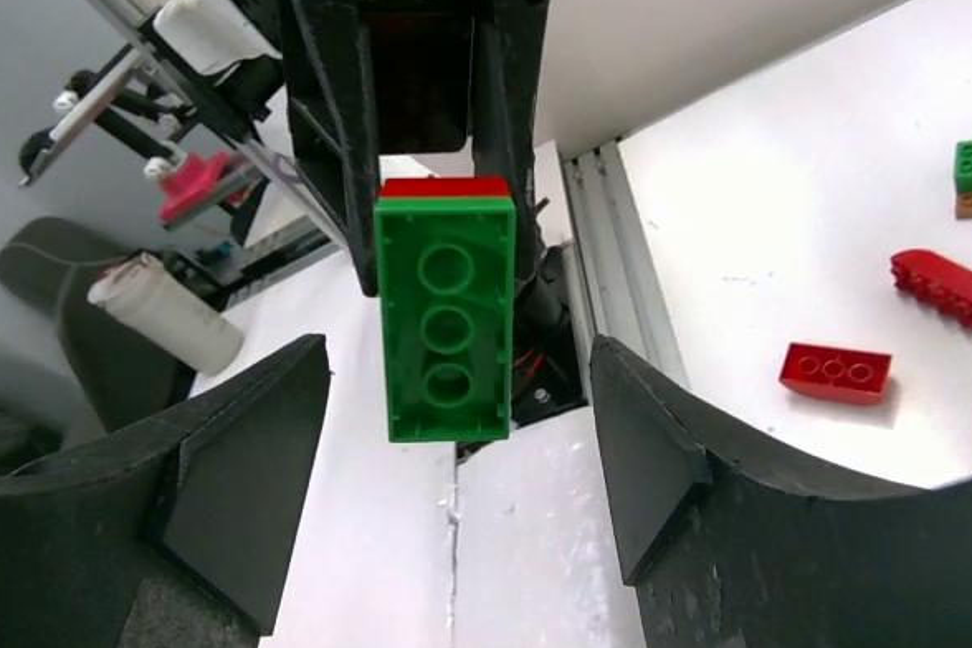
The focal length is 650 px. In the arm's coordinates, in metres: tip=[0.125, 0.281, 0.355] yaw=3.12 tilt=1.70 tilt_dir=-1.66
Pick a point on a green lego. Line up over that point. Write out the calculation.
Green lego: at (443, 247)
Going straight down, the gripper lands at: (507, 404)
Error right in the image ~ 0.008 m, ignoring height (the point only appears left of the landing spot because of the viewpoint)
Error up in the image ~ 0.014 m
Image right, in the arm's axes = (cos(yaw), sin(yaw)) = (cos(3.12), sin(3.12)) = (-1.000, 0.022)
Image up, in the arm's axes = (-sin(yaw), cos(yaw)) = (-0.022, -1.000)
Move = error right * image right + error up * image up = 0.008 * (-1.000, 0.022) + 0.014 * (-0.022, -1.000) = (-0.008, -0.014) m
Target = tip + move = (0.125, 0.281) + (-0.008, -0.014) = (0.117, 0.267) m
Length of the move = sqrt((-0.008)**2 + (-0.014)**2) = 0.016 m
Lined up before moving (within 0.02 m)? 0.016 < 0.02, so yes
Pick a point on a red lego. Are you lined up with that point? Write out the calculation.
Red lego: at (948, 286)
Going straight down, the gripper lands at: (507, 404)
Error right in the image ~ 0.175 m
Error up in the image ~ 0.203 m
Image right, in the arm's axes = (cos(yaw), sin(yaw)) = (cos(3.12), sin(3.12)) = (-1.000, 0.022)
Image up, in the arm's axes = (-sin(yaw), cos(yaw)) = (-0.022, -1.000)
Move = error right * image right + error up * image up = 0.175 * (-1.000, 0.022) + 0.203 * (-0.022, -1.000) = (-0.179, -0.199) m
Target = tip + move = (0.125, 0.281) + (-0.179, -0.199) = (-0.054, 0.082) m
Length of the move = sqrt((-0.179)**2 + (-0.199)**2) = 0.268 m
Lined up (within 0.02 m)? 0.268 >= 0.02, so no
